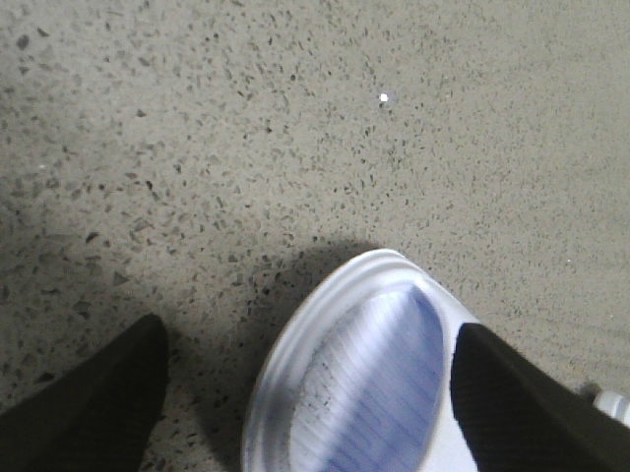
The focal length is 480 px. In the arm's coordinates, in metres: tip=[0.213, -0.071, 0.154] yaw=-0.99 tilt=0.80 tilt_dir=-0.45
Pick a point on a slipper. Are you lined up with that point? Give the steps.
Slipper: at (364, 384)
Spot straight below the gripper: (280, 343)
Error right in the image ≈ 0.047 m
Error up in the image ≈ -0.023 m
Image right, in the arm's axes = (cos(yaw), sin(yaw)) = (cos(-0.99), sin(-0.99)) = (0.549, -0.836)
Image up, in the arm's axes = (-sin(yaw), cos(yaw)) = (0.836, 0.549)
Move = error right * image right + error up * image up = 0.047 * (0.549, -0.836) + (-0.023) * (0.836, 0.549) = (0.007, -0.052) m
New position = tip + move = (0.213, -0.071) + (0.007, -0.052) = (0.220, -0.123) m
Length of the move = sqrt(0.007^2 + (-0.052)^2) = 0.052 m
Lined up (within 0.02 m)? 0.052 >= 0.02, so no
